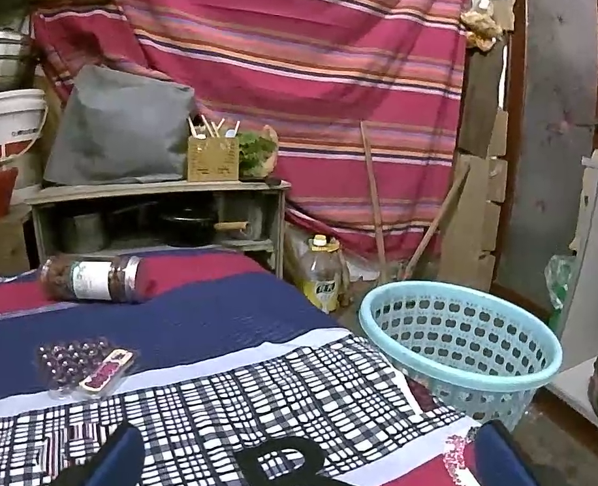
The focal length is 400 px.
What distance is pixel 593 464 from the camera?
2.439ft

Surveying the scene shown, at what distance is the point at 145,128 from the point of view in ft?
3.543

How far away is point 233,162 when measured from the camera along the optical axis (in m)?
1.164

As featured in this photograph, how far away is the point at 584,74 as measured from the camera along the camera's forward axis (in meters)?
1.284

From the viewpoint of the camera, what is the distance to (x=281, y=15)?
138.1 cm

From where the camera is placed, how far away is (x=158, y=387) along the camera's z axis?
1.021 ft

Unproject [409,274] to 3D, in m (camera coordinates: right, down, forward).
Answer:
(0.521, 0.142, 1.859)

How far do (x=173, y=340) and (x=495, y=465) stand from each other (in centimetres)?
35.8

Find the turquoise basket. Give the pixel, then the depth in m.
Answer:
[462, 349], 0.542 m

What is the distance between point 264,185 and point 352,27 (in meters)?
0.881

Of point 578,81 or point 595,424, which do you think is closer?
point 595,424

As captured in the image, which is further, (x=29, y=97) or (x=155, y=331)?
(x=29, y=97)

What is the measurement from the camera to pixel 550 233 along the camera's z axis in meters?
1.545

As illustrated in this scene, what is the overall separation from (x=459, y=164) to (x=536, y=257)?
0.596 meters

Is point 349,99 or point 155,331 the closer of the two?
point 155,331

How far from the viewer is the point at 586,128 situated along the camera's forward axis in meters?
1.320

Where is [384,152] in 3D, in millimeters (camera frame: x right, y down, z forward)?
(379, -413, 1753)

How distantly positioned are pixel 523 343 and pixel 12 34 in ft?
5.012
